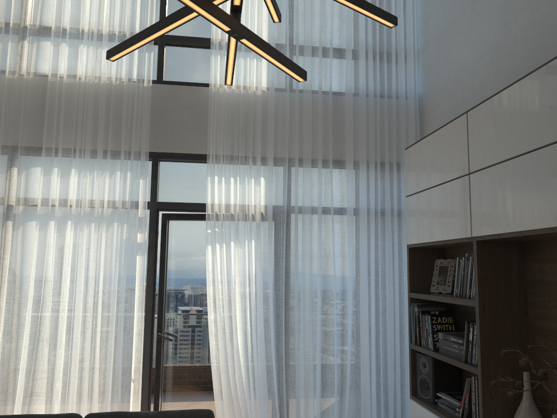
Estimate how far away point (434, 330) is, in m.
3.52
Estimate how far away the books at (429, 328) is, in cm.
365.5
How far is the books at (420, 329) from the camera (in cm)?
374.7
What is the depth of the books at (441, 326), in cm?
348.4
